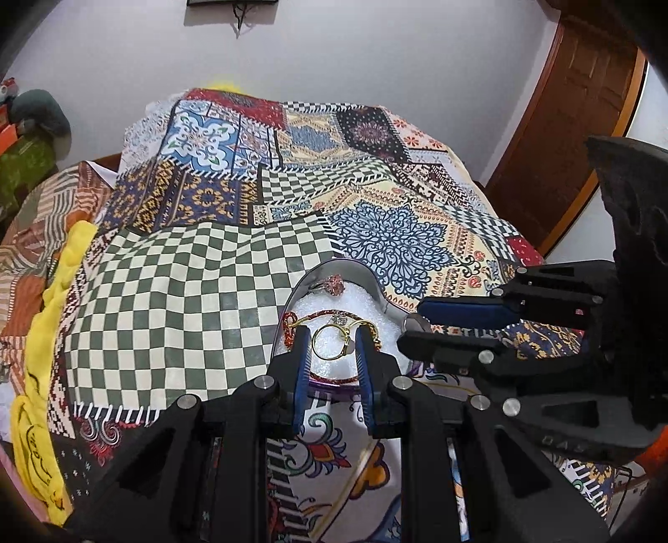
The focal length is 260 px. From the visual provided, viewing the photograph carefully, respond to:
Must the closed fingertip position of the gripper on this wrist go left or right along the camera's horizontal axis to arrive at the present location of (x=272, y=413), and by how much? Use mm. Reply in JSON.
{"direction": "left", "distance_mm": 19}

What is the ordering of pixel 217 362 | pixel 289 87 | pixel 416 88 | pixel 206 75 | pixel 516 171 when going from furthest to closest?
pixel 516 171 → pixel 416 88 → pixel 289 87 → pixel 206 75 → pixel 217 362

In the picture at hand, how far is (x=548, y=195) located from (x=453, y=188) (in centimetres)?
148.0

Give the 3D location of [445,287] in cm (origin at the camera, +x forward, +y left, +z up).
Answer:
(21.7, -10.1, -1.7)

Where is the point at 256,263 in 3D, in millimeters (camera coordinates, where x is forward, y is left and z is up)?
(216, 67, 5)

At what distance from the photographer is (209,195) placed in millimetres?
303

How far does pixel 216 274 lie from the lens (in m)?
0.197

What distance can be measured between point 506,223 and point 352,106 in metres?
0.526

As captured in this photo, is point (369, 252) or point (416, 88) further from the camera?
point (416, 88)

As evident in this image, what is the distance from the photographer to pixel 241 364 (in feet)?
0.535

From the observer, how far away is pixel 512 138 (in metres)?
1.497

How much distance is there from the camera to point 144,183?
0.266m

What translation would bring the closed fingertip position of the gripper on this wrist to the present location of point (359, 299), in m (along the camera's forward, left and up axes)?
(0.055, -0.018, 0.013)

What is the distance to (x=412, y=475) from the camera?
0.143 feet

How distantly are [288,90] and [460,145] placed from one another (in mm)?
1307

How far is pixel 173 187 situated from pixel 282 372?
30.3cm

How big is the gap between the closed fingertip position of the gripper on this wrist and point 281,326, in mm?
47

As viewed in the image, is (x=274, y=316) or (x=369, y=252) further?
(x=369, y=252)

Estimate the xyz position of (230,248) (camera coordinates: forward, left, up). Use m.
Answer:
(0.234, 0.100, 0.020)

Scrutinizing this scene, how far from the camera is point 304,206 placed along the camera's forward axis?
30.8cm

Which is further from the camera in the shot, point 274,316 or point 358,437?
point 274,316

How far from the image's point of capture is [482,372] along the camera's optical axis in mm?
87

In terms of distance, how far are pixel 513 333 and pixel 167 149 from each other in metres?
0.465

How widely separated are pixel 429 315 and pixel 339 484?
0.392 feet

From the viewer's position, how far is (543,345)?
0.579 feet

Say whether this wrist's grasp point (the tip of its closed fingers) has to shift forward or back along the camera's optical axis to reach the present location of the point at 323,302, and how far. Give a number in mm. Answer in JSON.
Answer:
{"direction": "forward", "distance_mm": 50}

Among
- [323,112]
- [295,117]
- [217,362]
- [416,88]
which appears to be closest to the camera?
[217,362]
